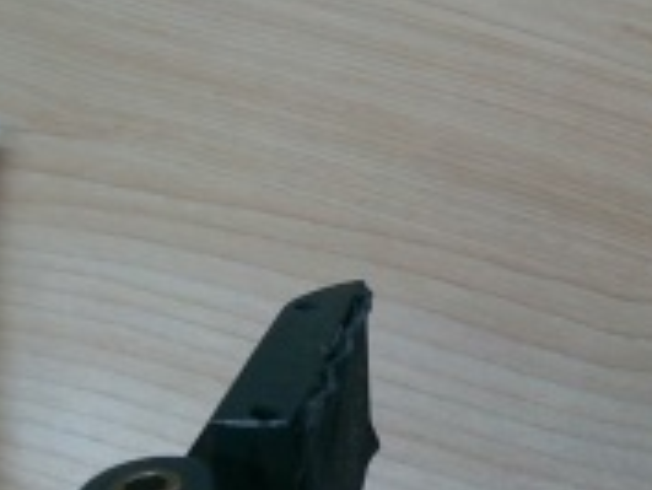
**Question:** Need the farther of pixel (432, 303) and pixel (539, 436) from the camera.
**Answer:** pixel (432, 303)

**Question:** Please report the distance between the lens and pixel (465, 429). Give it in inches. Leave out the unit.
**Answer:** 6.5

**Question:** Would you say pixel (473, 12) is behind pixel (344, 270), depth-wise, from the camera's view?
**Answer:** yes

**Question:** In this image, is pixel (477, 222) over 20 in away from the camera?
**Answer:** no

